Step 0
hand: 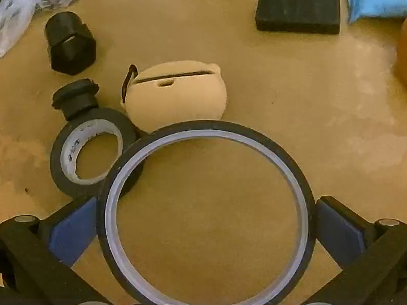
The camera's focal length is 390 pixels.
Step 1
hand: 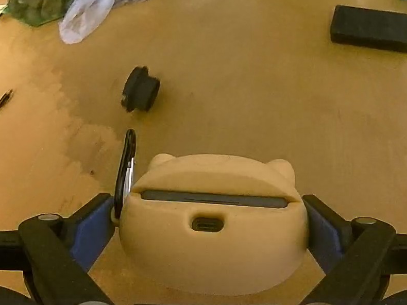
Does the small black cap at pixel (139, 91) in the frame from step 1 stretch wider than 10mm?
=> yes
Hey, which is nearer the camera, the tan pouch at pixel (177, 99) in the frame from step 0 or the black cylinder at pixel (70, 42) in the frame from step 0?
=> The tan pouch is the nearer one.
